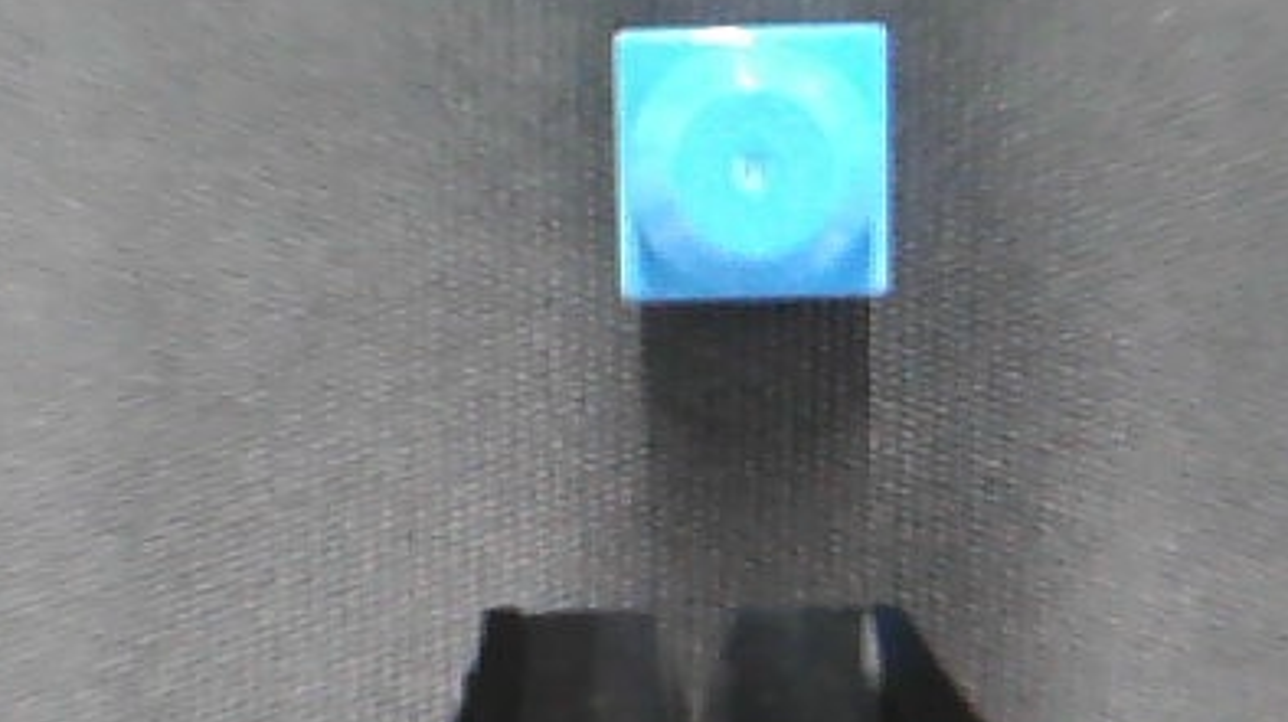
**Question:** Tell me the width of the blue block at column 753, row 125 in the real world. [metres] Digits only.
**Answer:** 0.032

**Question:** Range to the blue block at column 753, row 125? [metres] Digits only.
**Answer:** 0.195

